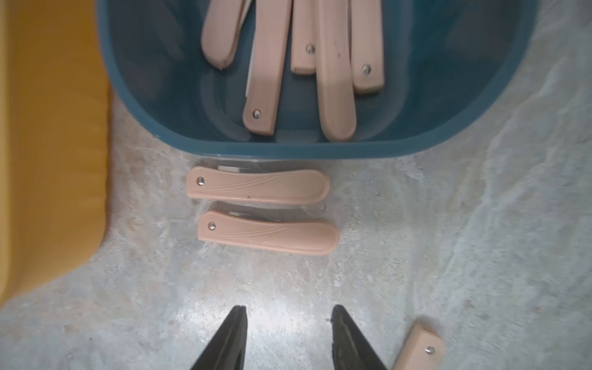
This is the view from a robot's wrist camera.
TCP advance needed to reach the dark blue plastic tub at pixel x=144, y=105 - 3 centimeters
left-right and up-down from the gripper's centerline to the dark blue plastic tub at pixel x=144, y=105 - Left 6 centimeters, then up 8 centimeters
